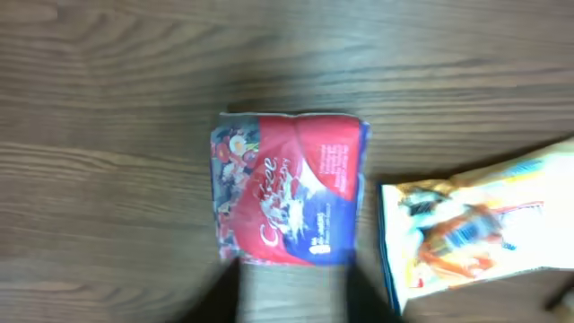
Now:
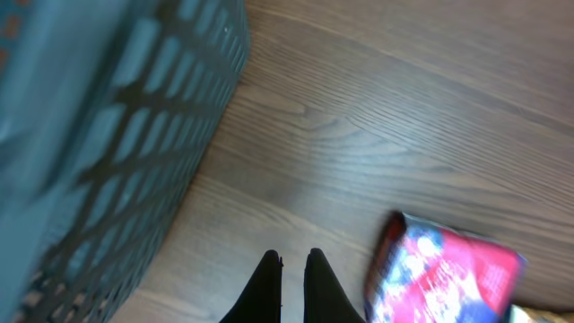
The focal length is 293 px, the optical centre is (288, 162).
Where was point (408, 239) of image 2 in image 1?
[216, 145]
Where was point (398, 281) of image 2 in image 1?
[223, 196]
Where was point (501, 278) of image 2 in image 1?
[342, 156]
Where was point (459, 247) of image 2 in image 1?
[280, 133]
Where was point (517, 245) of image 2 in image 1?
[386, 110]
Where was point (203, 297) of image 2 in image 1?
[66, 269]
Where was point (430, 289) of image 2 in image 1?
[263, 194]
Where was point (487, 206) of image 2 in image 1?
[335, 72]
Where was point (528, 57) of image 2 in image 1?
out of view
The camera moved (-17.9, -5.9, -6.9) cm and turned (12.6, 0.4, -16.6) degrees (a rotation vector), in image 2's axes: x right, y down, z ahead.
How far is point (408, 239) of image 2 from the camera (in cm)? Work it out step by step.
In image 1: (216, 145)
Lens distortion: small
With the camera's turn undone = (216, 145) rotated by (-12.6, -0.4, 16.6) degrees = (212, 189)
Parallax in x = 212 - 408 = -196 px
Pixels from centre = 212 - 288 = -76 px
Depth = (focal length * move right - pixels from centre * move ahead) / parallax = (293 * (-17.9) - (-76) * (-6.9)) / (-196) = (-5244.7 - 524.4) / (-196) = -5769.1 / (-196) = 29.4 cm
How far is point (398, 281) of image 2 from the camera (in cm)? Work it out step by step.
In image 1: (223, 196)
Lens distortion: small
With the camera's turn undone = (223, 196) rotated by (-12.6, -0.4, 16.6) degrees = (201, 241)
Parallax in x = 201 - 398 = -197 px
Pixels from centre = 201 - 288 = -87 px
Depth = (focal length * move right - pixels from centre * move ahead) / parallax = (293 * (-17.9) - (-87) * (-6.9)) / (-197) = (-5244.7 - 600.3) / (-197) = -5845 / (-197) = 29.7 cm
